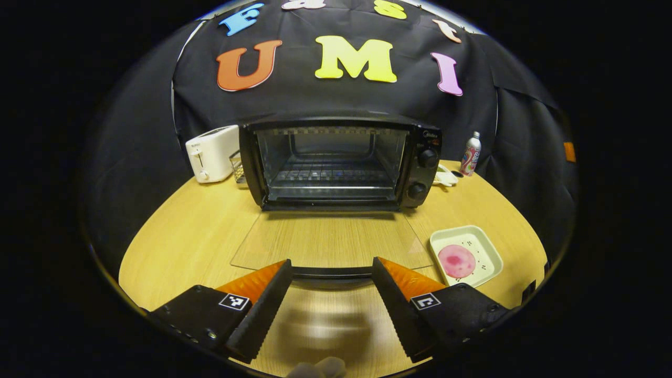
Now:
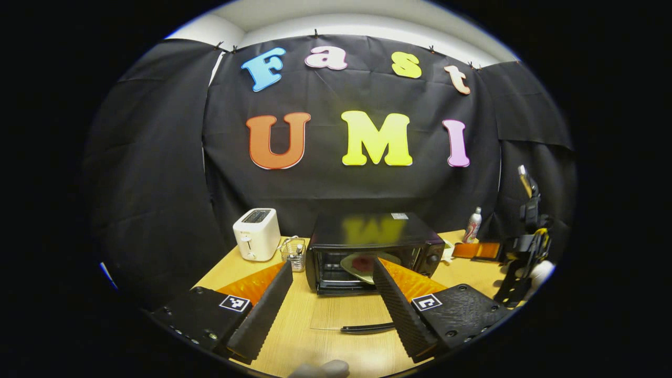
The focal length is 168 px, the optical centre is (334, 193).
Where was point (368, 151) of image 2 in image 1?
[344, 66]
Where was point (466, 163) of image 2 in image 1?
[459, 92]
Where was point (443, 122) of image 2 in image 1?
[431, 53]
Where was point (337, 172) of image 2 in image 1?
[309, 86]
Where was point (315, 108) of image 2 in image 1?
[287, 36]
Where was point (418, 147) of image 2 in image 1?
[403, 68]
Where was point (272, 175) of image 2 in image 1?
[238, 96]
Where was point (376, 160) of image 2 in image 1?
[354, 74]
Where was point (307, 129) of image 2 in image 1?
[277, 51]
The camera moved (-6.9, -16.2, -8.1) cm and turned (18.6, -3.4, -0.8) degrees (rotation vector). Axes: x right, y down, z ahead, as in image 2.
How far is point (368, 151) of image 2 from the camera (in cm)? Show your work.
Match in image 1: (344, 66)
Lens distortion: too large to triangulate
Depth ≈ 68.6 cm
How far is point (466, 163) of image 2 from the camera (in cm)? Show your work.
Match in image 1: (459, 92)
Lens distortion: too large to triangulate
Depth ≈ 68.5 cm
